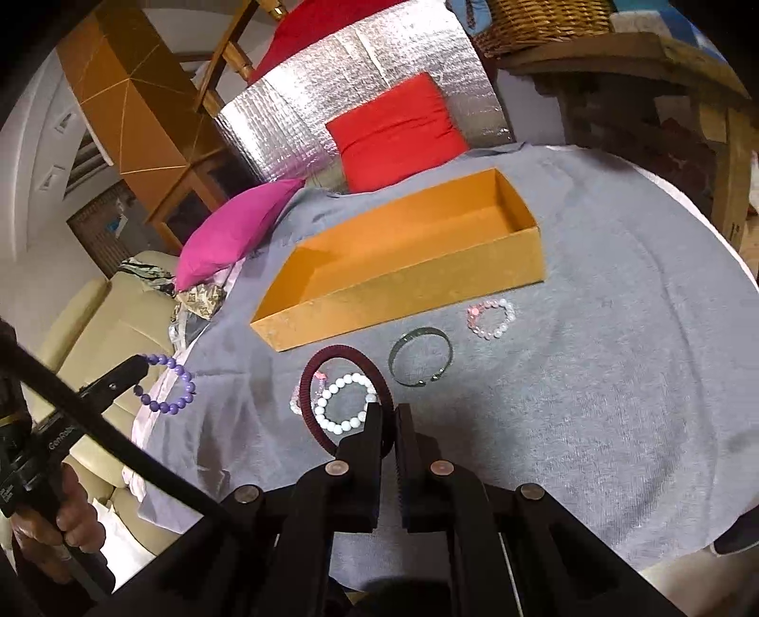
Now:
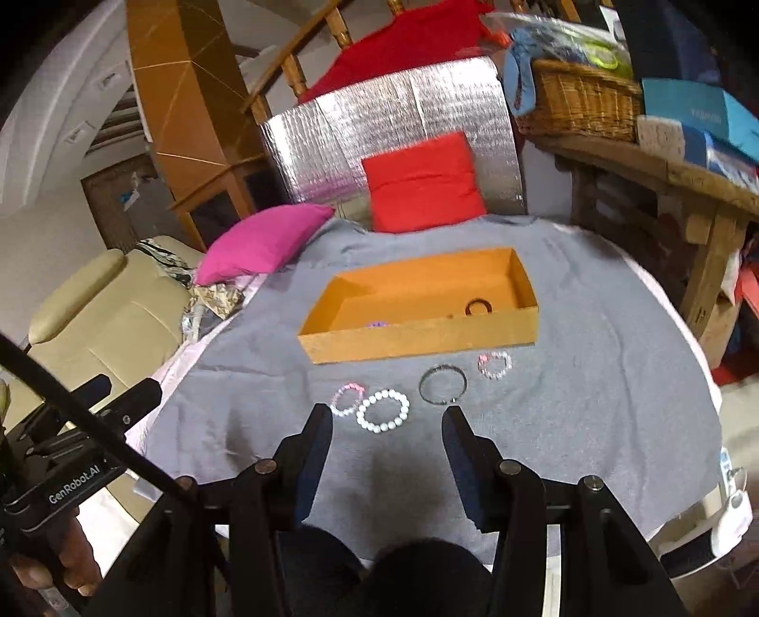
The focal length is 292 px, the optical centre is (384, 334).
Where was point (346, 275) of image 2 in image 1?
[309, 242]
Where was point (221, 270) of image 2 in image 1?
[194, 270]
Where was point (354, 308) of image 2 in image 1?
[322, 278]
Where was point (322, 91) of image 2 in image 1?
[268, 68]
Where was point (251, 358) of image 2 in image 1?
[224, 356]
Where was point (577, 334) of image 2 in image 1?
[599, 261]
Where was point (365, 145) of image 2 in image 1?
[325, 109]
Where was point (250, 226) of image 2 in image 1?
[216, 218]
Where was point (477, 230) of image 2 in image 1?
[459, 166]
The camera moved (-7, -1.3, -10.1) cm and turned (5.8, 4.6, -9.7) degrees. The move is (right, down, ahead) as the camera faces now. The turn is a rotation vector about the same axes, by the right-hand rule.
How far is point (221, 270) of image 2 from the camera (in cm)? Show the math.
Same point in image 1: (194, 270)
Lens distortion: too large to triangulate
Depth ≈ 76.6 cm
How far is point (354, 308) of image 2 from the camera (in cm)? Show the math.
Same point in image 1: (322, 278)
Lens distortion: small
Without the rotation = (322, 278) rotated by (-5.8, -4.6, 9.7) degrees = (306, 296)
Disparity in x = 306 − 354 = -48 px
Pixels from centre = 306 − 384 = -78 px
Depth = (focal length × move right − pixels from centre × move ahead) ÷ disparity = (292 × (-7) − (-78) × (-10.1)) ÷ (-48) = (-2044 − 787.8) ÷ (-48) = -2831.8 ÷ (-48) = 59.0 cm
